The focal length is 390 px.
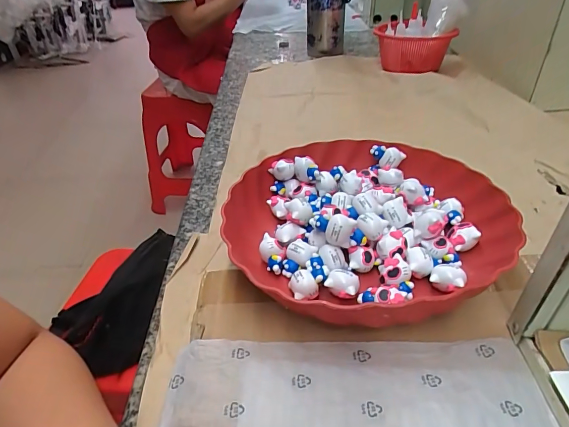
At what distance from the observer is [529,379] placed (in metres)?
0.248

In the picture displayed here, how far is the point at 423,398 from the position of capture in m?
0.239

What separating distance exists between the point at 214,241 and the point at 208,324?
0.107 meters

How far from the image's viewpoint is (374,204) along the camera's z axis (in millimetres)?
345

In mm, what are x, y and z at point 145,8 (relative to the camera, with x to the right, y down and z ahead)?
(-460, -674, 1273)

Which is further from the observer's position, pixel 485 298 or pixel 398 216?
pixel 398 216

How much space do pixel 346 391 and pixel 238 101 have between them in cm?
53.9

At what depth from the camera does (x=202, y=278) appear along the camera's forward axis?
1.118ft

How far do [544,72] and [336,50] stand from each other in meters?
0.445

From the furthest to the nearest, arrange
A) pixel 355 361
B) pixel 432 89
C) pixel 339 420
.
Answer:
pixel 432 89, pixel 355 361, pixel 339 420

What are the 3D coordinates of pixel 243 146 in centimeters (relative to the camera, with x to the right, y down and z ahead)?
(-6.0, -9.8, 56.2)

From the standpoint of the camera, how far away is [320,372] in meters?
0.257

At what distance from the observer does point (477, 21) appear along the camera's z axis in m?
0.752

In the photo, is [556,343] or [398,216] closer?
[556,343]

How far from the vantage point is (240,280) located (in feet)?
1.095

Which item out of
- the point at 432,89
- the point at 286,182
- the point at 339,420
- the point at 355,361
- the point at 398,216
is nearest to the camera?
the point at 339,420

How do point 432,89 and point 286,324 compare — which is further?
point 432,89

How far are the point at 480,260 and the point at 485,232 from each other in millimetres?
29

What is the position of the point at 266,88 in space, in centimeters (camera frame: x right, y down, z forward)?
(-3.2, -22.4, 69.4)

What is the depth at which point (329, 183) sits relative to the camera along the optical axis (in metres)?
0.390

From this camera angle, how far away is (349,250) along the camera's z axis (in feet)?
1.063

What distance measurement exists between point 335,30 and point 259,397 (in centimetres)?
81.6

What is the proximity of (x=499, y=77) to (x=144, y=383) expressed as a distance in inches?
25.58
